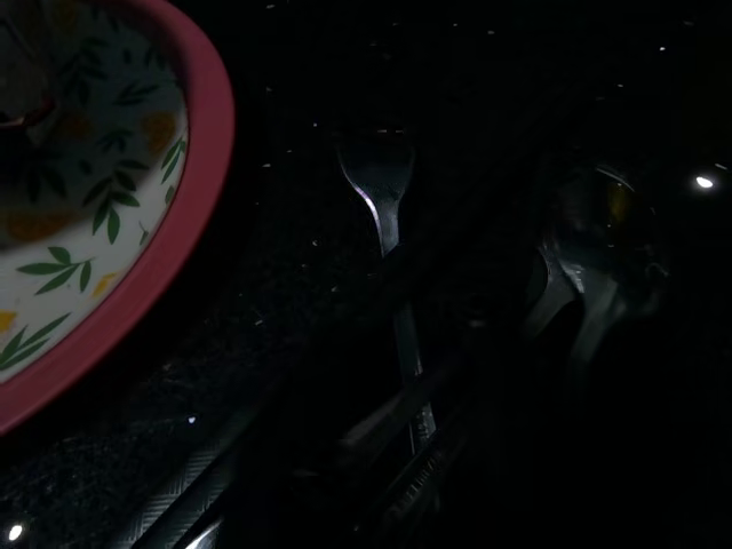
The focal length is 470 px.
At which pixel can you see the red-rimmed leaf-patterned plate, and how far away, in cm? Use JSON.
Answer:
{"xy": [138, 228], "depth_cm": 13.8}

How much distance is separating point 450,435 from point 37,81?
146mm

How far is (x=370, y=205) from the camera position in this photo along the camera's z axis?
15.6cm

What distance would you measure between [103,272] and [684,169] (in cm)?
20.7

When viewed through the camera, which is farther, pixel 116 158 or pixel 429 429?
pixel 116 158

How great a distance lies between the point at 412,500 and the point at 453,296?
0.046 m

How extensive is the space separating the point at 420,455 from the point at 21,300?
11.8 cm

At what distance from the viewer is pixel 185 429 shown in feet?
0.406

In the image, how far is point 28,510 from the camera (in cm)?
11.3

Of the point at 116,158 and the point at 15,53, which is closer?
the point at 15,53

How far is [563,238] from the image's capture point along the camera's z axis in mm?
111

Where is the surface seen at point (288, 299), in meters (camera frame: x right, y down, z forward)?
(-0.025, 0.008, 0.143)

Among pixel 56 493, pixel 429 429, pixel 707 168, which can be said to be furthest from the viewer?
pixel 707 168

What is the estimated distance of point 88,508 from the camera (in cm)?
11.3

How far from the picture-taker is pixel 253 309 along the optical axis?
142 mm

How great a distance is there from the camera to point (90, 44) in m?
0.180

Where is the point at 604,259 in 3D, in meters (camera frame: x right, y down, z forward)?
(0.055, -0.003, 0.108)

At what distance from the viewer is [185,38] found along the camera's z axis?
17.5 centimetres
